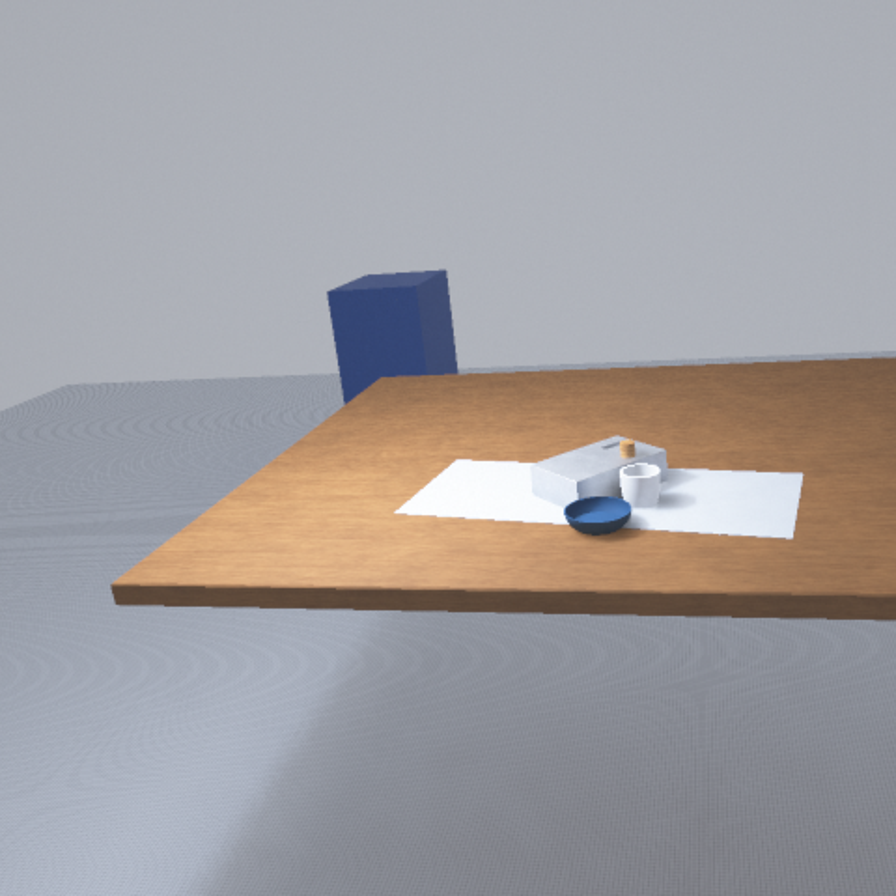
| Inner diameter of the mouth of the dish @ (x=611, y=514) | 77 millimetres |
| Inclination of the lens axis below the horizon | 18 deg |
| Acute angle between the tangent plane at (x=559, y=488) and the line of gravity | 1 deg |
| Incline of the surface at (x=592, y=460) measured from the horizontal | 0 deg |
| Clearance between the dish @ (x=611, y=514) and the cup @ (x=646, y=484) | 21 millimetres |
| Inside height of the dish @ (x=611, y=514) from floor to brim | 17 millimetres |
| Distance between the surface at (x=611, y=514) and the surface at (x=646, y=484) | 57 millimetres |
